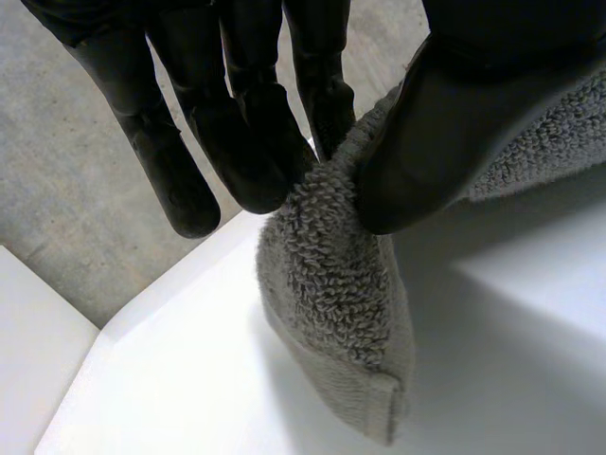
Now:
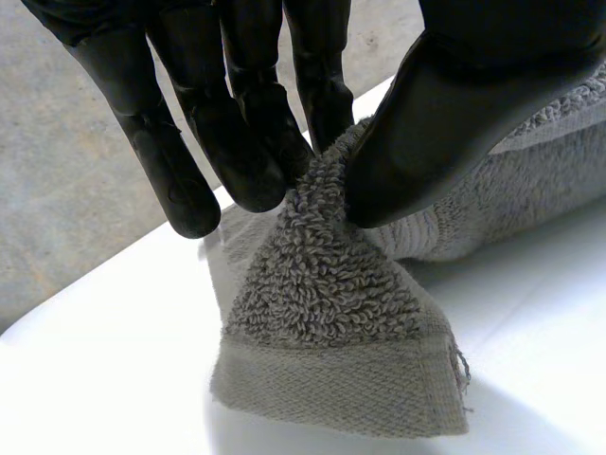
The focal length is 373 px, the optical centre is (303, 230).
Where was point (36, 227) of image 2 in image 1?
[123, 223]
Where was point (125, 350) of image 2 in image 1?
[206, 356]
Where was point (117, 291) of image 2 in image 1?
[199, 286]
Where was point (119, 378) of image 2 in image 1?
[200, 391]
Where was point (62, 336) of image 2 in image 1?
[149, 333]
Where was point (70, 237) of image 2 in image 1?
[154, 231]
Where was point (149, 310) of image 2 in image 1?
[229, 309]
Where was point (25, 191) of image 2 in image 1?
[109, 189]
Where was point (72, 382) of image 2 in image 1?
[156, 389]
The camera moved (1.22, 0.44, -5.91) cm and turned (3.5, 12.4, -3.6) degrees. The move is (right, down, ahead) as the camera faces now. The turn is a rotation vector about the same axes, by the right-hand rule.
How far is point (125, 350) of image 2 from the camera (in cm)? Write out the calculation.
In image 1: (206, 356)
Lens distortion: small
With the camera's turn undone = (206, 356) rotated by (-3.5, -12.4, 3.6) degrees = (100, 385)
Shift in y = 385 − 350 = 35 px
Pixels from centre = 385 − 230 = 155 px
Depth = (focal length × move down − pixels from centre × move ahead) / shift = (373 × 0.44 − 155 × (-5.91)) / 35 = (164.12 − (-916.05)) / 35 = 1080.17 / 35 = 30.9 cm
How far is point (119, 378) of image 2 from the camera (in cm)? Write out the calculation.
In image 1: (200, 391)
Lens distortion: small
With the camera's turn undone = (200, 391) rotated by (-3.5, -12.4, 3.6) degrees = (89, 425)
Shift in y = 425 − 378 = 47 px
Pixels from centre = 425 − 230 = 195 px
Depth = (focal length × move down − pixels from centre × move ahead) / shift = (373 × 0.44 − 195 × (-5.91)) / 47 = (164.12 − (-1152.45)) / 47 = 1316.57 / 47 = 28.0 cm
